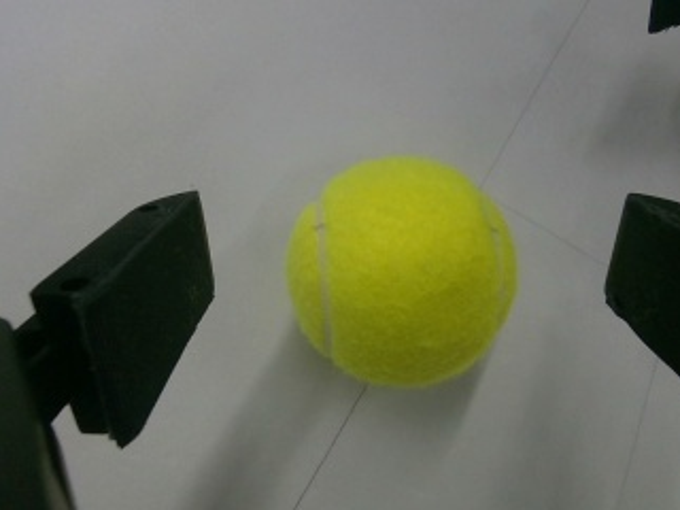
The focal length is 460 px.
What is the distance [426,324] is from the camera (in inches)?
4.23

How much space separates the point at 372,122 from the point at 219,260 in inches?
3.56

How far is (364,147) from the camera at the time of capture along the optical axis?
0.20 m

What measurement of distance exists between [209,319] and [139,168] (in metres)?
0.07

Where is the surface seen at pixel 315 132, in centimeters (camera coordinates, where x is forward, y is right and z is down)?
(19.8, -1.0, -5.2)

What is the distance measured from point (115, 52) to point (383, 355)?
18.0 centimetres

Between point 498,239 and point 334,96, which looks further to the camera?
point 334,96

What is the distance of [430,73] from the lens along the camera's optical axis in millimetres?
220

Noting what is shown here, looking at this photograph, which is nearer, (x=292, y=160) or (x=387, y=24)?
(x=292, y=160)

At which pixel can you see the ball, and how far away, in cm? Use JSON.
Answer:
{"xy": [404, 273], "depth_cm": 10.6}

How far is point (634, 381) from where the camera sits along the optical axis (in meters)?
0.16

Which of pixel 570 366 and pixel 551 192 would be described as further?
pixel 551 192

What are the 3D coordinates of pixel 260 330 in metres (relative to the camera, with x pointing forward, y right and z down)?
(0.160, -0.027, 0.026)

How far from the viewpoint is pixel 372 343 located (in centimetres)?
11.2

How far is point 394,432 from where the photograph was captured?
0.491 ft

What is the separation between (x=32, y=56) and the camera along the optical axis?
0.20 meters

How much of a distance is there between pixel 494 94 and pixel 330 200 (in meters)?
0.14

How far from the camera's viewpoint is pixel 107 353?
6.8 cm
